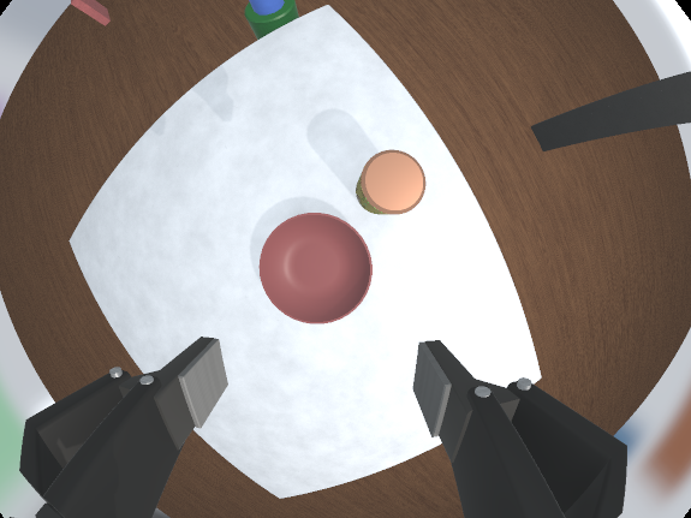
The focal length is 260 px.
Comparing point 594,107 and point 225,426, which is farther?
point 594,107

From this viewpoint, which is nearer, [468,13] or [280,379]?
[280,379]

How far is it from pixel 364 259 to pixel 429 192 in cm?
13.9

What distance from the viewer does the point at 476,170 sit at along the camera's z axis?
1.211 m

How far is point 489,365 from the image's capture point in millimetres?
419

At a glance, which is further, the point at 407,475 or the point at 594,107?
the point at 407,475

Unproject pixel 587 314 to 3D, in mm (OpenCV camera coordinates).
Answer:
(1822, 403, 1367)

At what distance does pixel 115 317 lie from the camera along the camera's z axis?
40.2cm

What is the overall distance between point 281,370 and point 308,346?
0.070 metres

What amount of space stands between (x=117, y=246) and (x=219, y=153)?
0.285 metres

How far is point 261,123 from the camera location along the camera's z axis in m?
0.347

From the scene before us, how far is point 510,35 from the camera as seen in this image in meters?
1.040

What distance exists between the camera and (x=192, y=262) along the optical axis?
1.256 ft

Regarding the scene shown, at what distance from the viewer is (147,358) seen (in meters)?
0.417

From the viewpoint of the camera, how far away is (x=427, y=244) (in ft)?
1.247

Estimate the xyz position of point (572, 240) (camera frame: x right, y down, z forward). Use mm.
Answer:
(1483, -127, 1273)

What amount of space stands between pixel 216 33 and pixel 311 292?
1.729 meters
